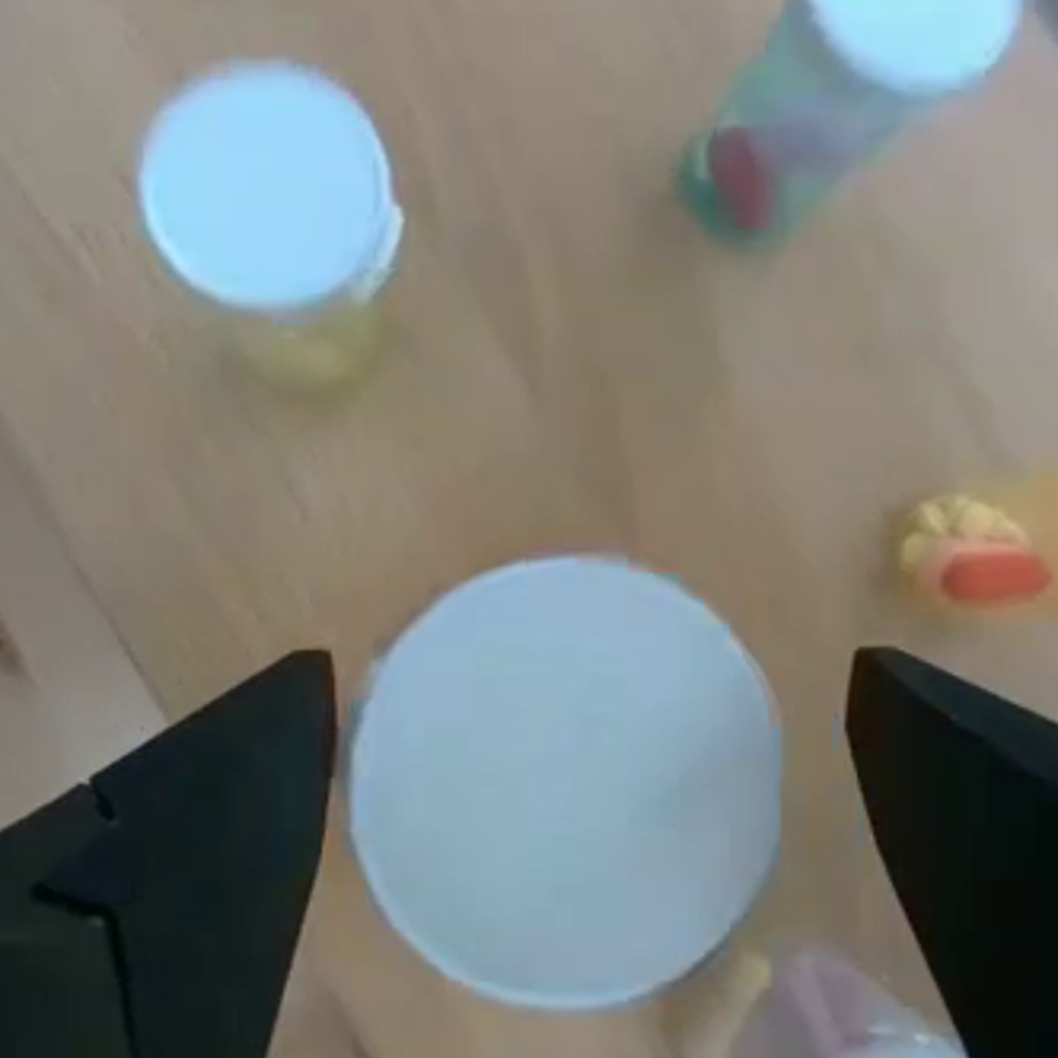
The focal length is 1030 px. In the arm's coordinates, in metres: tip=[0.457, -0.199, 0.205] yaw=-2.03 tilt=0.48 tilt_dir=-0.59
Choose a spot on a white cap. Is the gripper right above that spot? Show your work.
White cap: at (275, 218)
Where the gripper would land: (619, 702)
Gap right in the picture ≈ -0.036 m
Gap up in the picture ≈ 0.049 m
Picture right, in the arm's axes = (cos(yaw), sin(yaw)) = (cos(-2.03), sin(-2.03)) = (-0.443, -0.896)
Picture up, in the arm's axes = (-sin(yaw), cos(yaw)) = (0.896, -0.443)
Move = gap right × picture right + gap up × picture up = -0.036 × (-0.443, -0.896) + 0.049 × (0.896, -0.443) = (0.060, 0.011) m
Target = tip + move = (0.457, -0.199) + (0.060, 0.011) = (0.517, -0.188) m
Length of the move = √(0.060² + 0.011²) = 0.061 m
Lined up (within 0.02 m)? 0.061 ≥ 0.02, so no
